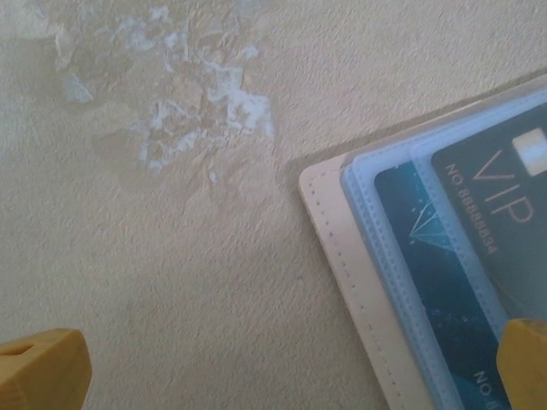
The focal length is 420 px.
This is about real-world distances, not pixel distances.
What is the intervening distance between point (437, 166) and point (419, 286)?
0.103ft

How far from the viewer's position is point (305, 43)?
0.125 m

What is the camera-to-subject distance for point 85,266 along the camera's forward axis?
123 mm

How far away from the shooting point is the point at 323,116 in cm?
12.2

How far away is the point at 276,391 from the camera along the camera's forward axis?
0.378ft

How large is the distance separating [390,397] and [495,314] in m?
0.035

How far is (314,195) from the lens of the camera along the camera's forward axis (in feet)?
0.385

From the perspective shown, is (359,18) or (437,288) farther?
(359,18)

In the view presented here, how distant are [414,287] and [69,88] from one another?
0.384 feet

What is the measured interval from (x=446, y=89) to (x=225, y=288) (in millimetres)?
87

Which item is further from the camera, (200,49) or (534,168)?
(200,49)

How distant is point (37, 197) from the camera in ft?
0.413

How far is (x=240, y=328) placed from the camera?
118 millimetres

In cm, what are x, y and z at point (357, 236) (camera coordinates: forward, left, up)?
(11.4, -2.3, -0.9)

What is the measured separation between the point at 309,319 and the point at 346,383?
2.0 cm

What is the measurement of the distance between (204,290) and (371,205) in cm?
5.3

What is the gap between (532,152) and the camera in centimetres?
10.5

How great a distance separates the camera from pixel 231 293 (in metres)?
0.119

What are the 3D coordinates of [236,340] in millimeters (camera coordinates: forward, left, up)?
(117, 10, -38)

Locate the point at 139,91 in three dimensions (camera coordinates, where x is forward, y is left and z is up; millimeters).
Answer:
(127, 41, 35)
